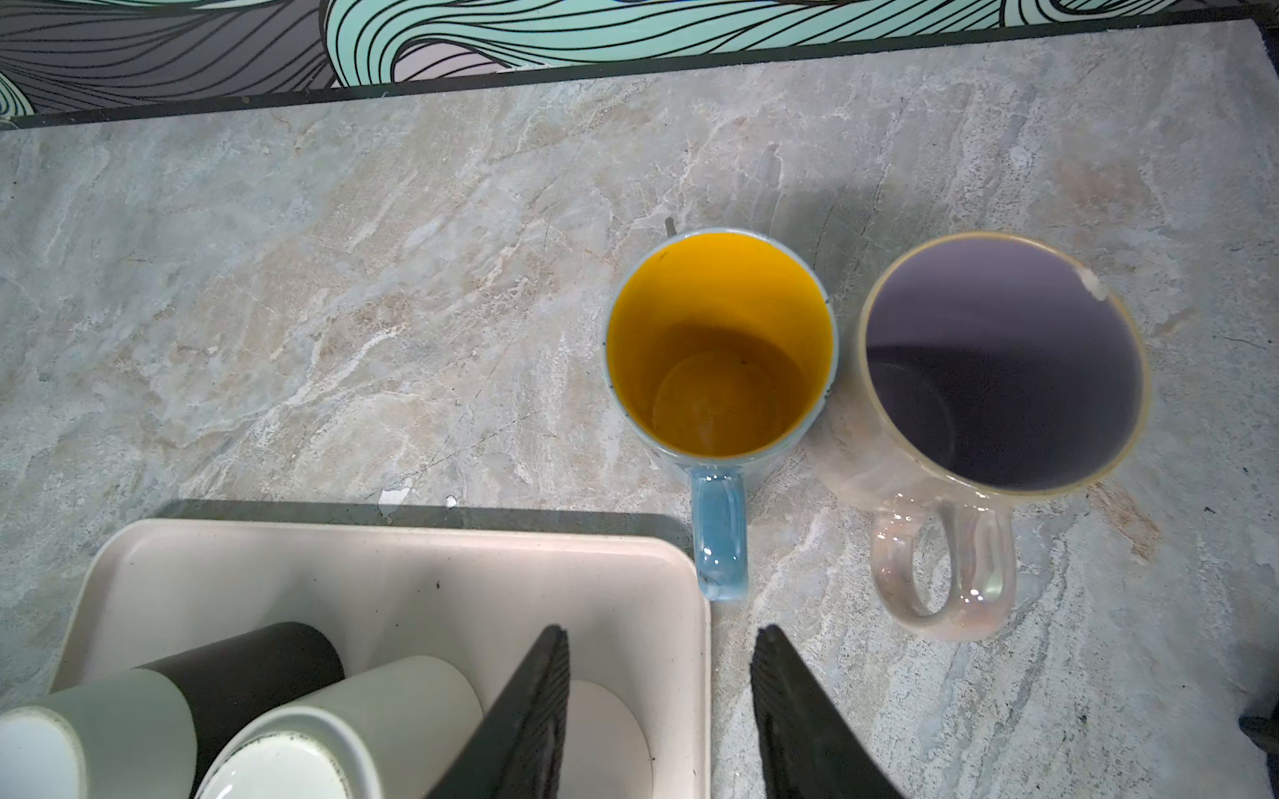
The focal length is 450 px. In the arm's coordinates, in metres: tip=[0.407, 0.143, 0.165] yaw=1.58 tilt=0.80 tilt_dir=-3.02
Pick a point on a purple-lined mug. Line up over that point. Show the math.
Purple-lined mug: at (1010, 303)
Going straight down, the gripper lands at: (687, 591)
Error right in the picture ≈ 0.133 m
Error up in the picture ≈ 0.103 m
Picture right, in the arm's axes = (cos(yaw), sin(yaw)) = (cos(1.58), sin(1.58)) = (-0.009, 1.000)
Picture up, in the arm's axes = (-sin(yaw), cos(yaw)) = (-1.000, -0.009)
Move = error right × picture right + error up × picture up = 0.133 × (-0.009, 1.000) + 0.103 × (-1.000, -0.009) = (-0.104, 0.132) m
Goal = tip + move = (0.407, 0.143) + (-0.104, 0.132) = (0.303, 0.275) m
Distance to move = √((-0.104)² + 0.132²) = 0.168 m
Already lined up (within 0.02 m)? 0.168 ≥ 0.02, so no
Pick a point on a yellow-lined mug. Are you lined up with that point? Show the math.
Yellow-lined mug: at (681, 309)
Going straight down, the gripper lands at: (687, 591)
Error right in the picture ≈ 0.004 m
Error up in the picture ≈ 0.120 m
Picture right, in the arm's axes = (cos(yaw), sin(yaw)) = (cos(1.58), sin(1.58)) = (-0.009, 1.000)
Picture up, in the arm's axes = (-sin(yaw), cos(yaw)) = (-1.000, -0.009)
Move = error right × picture right + error up × picture up = 0.004 × (-0.009, 1.000) + 0.120 × (-1.000, -0.009) = (-0.120, 0.003) m
Goal = tip + move = (0.407, 0.143) + (-0.120, 0.003) = (0.287, 0.146) m
Distance to move = √((-0.120)² + 0.003²) = 0.120 m
Lined up (within 0.02 m)? 0.120 ≥ 0.02, so no
